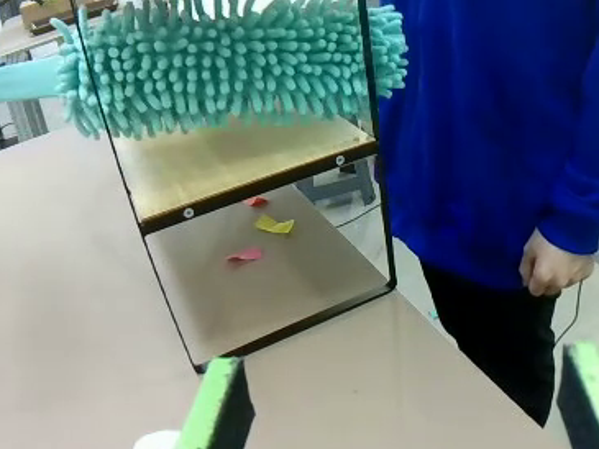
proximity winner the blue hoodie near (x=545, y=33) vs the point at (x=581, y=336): The blue hoodie near (x=545, y=33)
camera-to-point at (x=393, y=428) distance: 17.0 inches
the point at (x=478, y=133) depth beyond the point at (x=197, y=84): 7.2 inches
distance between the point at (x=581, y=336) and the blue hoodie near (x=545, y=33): 48.5 inches
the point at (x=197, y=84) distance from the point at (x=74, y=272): 14.1 inches
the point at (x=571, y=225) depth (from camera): 22.3 inches
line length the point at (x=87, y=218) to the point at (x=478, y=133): 20.9 inches
